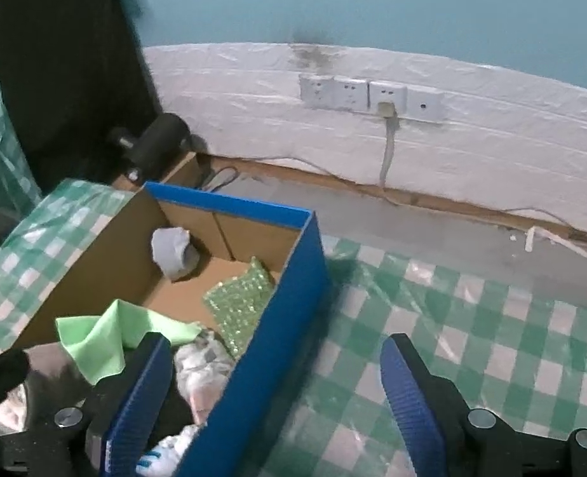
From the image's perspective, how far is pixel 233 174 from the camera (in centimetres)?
118.9

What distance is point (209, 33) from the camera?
2.907ft

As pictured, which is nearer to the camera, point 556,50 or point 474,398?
point 474,398

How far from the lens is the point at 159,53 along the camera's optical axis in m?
0.988

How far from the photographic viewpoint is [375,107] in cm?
86.6

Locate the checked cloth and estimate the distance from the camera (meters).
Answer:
(516,370), 0.341 meters

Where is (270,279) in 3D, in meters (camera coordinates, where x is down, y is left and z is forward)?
(0.045, 0.025, 0.438)

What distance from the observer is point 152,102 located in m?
1.110

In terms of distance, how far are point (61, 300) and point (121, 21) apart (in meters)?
0.891

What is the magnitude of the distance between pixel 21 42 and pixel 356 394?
96.3cm

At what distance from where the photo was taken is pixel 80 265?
0.377 meters

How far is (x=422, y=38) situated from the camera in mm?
697

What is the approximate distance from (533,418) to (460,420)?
13.24 inches

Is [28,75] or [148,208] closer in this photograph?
[148,208]

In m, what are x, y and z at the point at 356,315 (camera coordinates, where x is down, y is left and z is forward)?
(0.079, -0.064, 0.394)

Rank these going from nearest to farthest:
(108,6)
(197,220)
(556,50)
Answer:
(197,220), (556,50), (108,6)

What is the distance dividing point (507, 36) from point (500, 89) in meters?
0.123

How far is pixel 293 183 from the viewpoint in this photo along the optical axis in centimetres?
113.4
